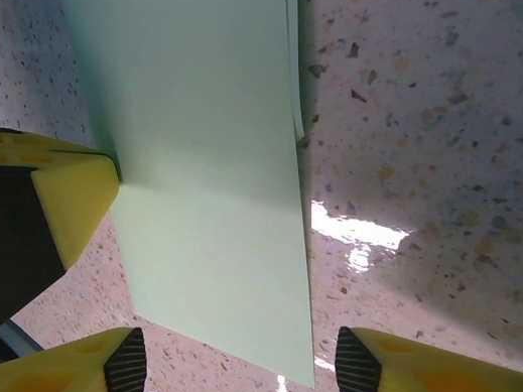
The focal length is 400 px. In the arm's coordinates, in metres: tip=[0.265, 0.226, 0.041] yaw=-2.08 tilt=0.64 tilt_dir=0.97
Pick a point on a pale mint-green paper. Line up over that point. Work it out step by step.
Pale mint-green paper: at (180, 33)
Spot straight below the gripper: (310, 276)
Offset right in the image ≈ -0.047 m
Offset up in the image ≈ 0.068 m
Image right, in the arm's axes = (cos(yaw), sin(yaw)) = (cos(-2.08), sin(-2.08)) = (-0.487, -0.873)
Image up, in the arm's axes = (-sin(yaw), cos(yaw)) = (0.873, -0.487)
Move = offset right × image right + offset up × image up = -0.047 × (-0.487, -0.873) + 0.068 × (0.873, -0.487) = (0.082, 0.008) m
New position = tip + move = (0.265, 0.226) + (0.082, 0.008) = (0.347, 0.234) m
Length of the move = √(0.082² + 0.008²) = 0.082 m
Lined up to begin with (within 0.02 m)? 0.082 ≥ 0.02, so no
